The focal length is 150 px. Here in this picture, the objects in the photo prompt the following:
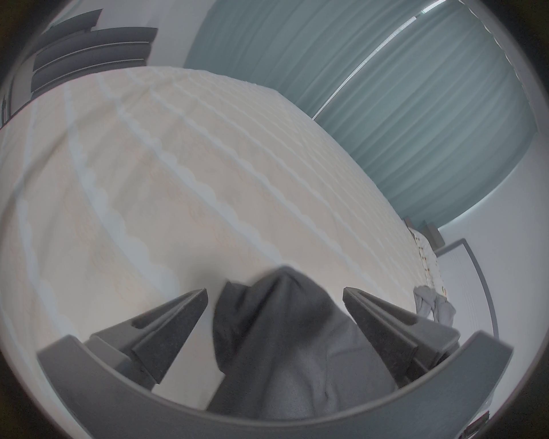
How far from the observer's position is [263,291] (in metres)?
0.108

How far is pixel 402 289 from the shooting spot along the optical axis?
0.958 feet

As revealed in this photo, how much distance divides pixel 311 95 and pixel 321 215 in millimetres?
1202

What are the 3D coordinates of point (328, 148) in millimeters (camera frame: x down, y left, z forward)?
(-289, -223, 547)

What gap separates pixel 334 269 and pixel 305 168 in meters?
0.198

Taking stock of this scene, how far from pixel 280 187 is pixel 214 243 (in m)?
0.120

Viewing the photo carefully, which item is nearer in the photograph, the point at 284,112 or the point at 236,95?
the point at 236,95

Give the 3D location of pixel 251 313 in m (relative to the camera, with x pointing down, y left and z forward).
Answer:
(0.068, 0.016, 0.095)

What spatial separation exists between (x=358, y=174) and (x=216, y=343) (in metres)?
0.770

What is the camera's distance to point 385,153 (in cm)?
94.7

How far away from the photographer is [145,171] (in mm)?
102

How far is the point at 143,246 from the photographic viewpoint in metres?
0.078

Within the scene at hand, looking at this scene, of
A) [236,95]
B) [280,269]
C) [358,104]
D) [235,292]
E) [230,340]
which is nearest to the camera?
[230,340]

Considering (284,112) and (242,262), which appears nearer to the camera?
(242,262)

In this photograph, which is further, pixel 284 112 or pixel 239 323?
pixel 284 112

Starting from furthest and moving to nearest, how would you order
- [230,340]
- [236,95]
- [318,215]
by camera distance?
1. [236,95]
2. [318,215]
3. [230,340]

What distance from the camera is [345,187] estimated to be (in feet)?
1.254

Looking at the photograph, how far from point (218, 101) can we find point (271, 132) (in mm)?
134

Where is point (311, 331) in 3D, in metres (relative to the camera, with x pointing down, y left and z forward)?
(0.098, -0.033, 0.108)

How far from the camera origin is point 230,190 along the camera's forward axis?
14.6 cm

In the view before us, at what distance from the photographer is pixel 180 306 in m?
0.062

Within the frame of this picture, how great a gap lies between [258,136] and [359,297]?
273mm

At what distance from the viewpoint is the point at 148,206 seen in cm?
9.2
